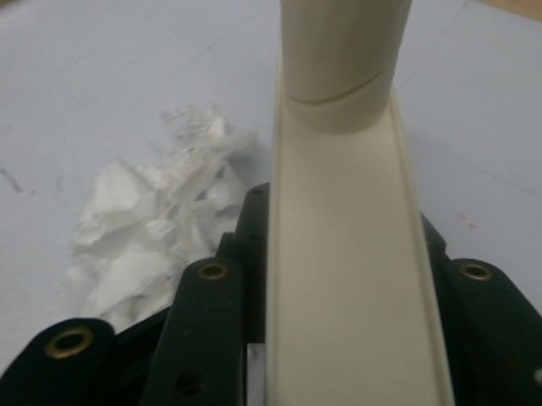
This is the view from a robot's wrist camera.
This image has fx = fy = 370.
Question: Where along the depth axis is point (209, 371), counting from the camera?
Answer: 0.052 m.

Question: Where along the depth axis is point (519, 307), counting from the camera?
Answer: 0.061 m.

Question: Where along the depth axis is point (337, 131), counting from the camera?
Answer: 0.096 m.

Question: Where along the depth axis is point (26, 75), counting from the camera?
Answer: 0.232 m.

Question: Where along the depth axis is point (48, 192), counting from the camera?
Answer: 0.184 m.

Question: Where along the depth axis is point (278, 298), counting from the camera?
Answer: 0.071 m.

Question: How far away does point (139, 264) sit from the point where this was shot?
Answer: 0.133 m.

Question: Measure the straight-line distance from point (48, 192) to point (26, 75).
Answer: 0.097 m.

